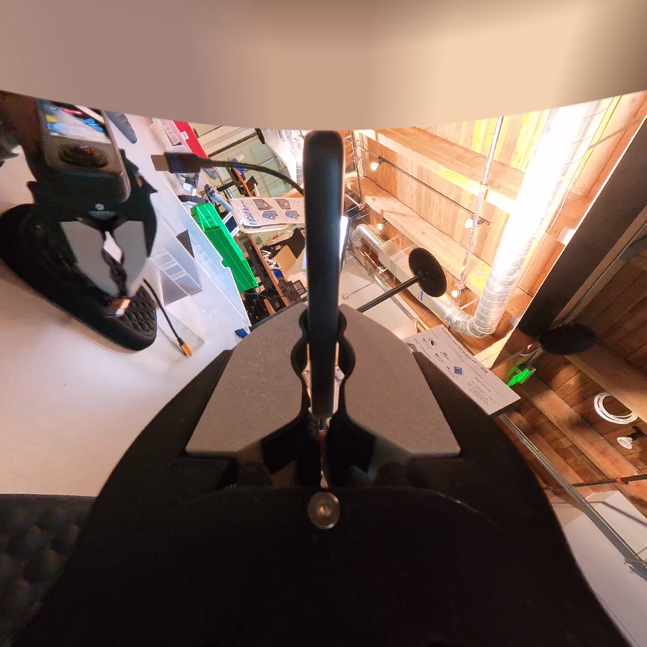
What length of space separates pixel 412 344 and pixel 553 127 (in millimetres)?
1670

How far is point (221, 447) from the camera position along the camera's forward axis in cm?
6.5

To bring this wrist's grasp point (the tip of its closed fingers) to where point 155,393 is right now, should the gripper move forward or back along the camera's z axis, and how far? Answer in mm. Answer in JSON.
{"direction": "forward", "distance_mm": 197}

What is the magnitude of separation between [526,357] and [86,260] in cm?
393.0

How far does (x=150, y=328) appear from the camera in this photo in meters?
0.367

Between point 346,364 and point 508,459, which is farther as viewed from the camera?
point 346,364

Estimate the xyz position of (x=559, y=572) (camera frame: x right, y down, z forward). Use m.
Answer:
(0.040, 0.042, 0.046)

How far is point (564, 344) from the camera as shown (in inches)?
98.21

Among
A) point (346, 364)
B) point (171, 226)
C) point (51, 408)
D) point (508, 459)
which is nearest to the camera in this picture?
point (508, 459)

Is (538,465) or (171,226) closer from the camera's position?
(171,226)

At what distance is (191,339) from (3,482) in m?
0.368

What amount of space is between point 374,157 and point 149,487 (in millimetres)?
5626

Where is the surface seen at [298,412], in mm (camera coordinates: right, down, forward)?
(-7, 24, 73)

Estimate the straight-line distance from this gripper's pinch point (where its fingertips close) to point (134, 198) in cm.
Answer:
25.1

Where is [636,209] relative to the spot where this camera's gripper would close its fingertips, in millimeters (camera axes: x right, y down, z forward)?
(1743, -630, 1369)

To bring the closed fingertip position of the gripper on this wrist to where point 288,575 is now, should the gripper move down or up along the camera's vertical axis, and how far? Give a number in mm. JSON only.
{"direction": "down", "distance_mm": 47}

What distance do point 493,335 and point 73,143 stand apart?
15.370 ft

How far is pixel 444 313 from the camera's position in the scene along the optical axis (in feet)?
12.208

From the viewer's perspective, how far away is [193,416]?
72 millimetres

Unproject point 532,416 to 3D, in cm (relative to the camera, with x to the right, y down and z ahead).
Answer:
(337.2, 148.9, 437.0)

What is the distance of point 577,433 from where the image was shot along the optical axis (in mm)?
3395

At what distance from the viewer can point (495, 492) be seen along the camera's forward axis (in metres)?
0.056

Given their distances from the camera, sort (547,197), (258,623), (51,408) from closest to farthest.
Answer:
(258,623) < (51,408) < (547,197)

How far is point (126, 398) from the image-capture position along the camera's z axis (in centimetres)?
29.2

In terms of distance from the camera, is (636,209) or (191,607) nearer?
(191,607)

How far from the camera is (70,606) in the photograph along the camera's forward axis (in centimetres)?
4.2

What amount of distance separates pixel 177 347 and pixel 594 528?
531.7cm
